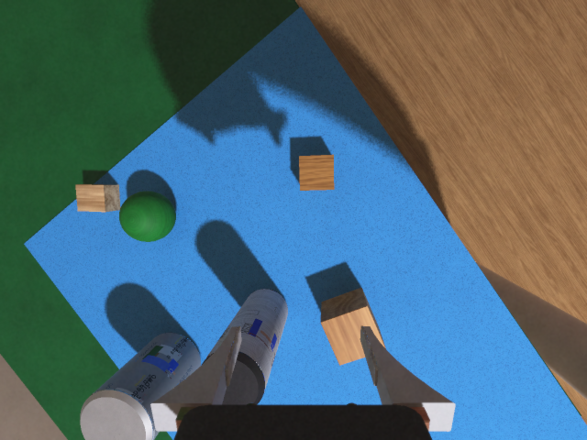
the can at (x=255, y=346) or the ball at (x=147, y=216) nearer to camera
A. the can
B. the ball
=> A.
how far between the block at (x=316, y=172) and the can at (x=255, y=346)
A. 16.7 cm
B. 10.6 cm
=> A.
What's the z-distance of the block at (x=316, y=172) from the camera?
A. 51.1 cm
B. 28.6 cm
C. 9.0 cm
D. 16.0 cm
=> B.
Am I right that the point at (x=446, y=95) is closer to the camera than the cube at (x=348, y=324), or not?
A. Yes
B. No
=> B.
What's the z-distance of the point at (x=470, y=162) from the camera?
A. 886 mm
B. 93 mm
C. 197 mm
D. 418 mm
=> A.
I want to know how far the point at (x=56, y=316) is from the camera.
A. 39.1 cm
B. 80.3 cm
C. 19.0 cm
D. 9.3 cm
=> A.
